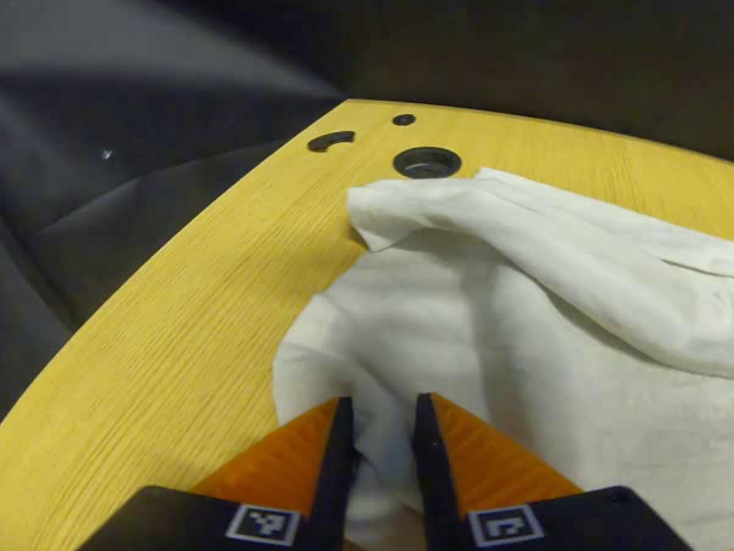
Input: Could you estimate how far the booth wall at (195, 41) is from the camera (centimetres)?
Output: approximately 31.3 centimeters
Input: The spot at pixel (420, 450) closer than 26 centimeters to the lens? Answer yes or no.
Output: yes
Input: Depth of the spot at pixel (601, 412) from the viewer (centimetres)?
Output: approximately 12.9 centimeters
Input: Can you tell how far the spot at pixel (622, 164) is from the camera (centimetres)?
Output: approximately 27.1 centimeters
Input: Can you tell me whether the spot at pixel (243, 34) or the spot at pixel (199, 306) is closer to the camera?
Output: the spot at pixel (199, 306)
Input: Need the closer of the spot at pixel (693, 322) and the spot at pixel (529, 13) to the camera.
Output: the spot at pixel (693, 322)
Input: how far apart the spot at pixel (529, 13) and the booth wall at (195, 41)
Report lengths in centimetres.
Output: approximately 33.2 centimeters
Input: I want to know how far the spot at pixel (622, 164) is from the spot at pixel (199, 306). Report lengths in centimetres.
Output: approximately 34.8 centimeters
